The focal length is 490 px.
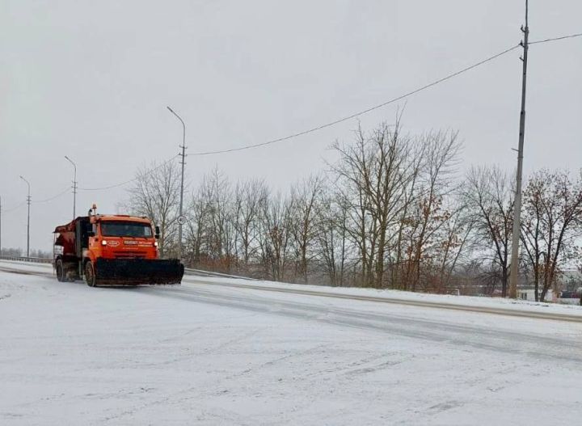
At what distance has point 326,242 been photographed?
156ft

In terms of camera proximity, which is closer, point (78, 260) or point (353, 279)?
point (78, 260)

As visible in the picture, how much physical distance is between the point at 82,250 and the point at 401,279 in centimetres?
2015

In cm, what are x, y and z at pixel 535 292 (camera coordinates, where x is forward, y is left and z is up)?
(3969, -1969, -638)

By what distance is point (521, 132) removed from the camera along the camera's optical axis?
1800 centimetres

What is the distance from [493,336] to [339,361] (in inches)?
131

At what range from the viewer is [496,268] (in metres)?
46.4

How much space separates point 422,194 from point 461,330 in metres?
24.5

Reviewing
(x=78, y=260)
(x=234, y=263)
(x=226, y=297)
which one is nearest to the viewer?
(x=226, y=297)

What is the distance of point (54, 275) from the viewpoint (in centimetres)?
2653

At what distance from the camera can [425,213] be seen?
31.6m

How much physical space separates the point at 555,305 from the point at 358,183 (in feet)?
59.7

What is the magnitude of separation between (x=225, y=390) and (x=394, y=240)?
27556 millimetres

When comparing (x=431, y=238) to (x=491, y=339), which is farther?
(x=431, y=238)

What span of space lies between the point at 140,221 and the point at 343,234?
18395mm

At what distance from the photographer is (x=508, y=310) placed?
12.7 metres

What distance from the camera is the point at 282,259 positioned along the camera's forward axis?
53656mm

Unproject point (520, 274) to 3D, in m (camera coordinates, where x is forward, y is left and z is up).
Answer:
(42.50, -19.83, -5.30)

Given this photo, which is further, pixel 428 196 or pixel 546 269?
pixel 546 269

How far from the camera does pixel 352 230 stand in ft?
109

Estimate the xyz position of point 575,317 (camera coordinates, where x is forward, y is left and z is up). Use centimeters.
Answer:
(1158, -669, -245)

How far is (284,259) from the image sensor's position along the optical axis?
52938mm

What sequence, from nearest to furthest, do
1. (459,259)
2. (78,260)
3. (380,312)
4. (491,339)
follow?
(491,339)
(380,312)
(78,260)
(459,259)
